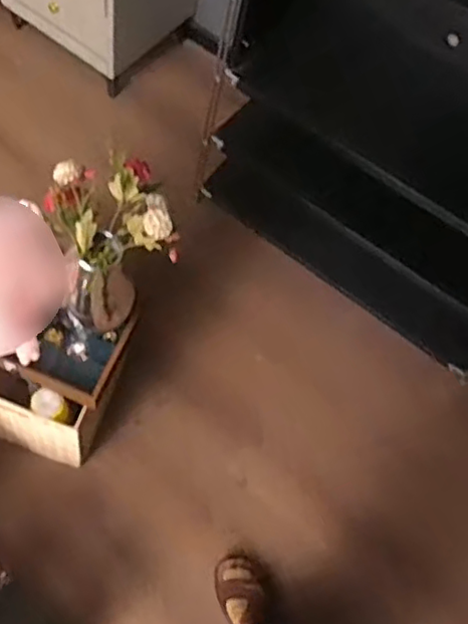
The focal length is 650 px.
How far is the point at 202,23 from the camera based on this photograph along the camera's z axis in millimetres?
1982

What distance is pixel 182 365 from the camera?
1.50 m

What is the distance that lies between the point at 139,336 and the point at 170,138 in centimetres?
59.9

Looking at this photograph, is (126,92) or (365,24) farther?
(126,92)

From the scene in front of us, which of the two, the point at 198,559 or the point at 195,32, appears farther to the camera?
the point at 195,32

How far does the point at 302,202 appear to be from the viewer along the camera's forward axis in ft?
5.06

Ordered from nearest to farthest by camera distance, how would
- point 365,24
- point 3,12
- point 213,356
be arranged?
point 365,24 < point 213,356 < point 3,12

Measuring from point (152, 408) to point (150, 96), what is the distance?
94.8 cm

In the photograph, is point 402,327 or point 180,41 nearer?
point 402,327

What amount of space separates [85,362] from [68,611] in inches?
21.98

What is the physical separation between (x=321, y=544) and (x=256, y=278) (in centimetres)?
62.3

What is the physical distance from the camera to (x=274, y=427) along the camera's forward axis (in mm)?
1502

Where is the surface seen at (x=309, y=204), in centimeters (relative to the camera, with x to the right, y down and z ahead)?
(16.2, -24.3, 153.7)

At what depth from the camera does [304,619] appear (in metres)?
1.40

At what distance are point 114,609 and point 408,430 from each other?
0.75 m

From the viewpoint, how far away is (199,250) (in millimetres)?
1616

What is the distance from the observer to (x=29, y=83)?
2000 mm

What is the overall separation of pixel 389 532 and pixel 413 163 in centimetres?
77.2

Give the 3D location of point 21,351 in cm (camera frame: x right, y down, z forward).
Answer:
(-37.8, 7.0, 110.7)

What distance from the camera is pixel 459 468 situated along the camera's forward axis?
149.1 cm

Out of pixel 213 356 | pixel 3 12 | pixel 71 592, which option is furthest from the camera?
pixel 3 12

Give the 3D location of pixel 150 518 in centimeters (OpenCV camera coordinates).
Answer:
(-18.6, 45.0, 138.8)

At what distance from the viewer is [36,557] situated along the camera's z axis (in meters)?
1.37
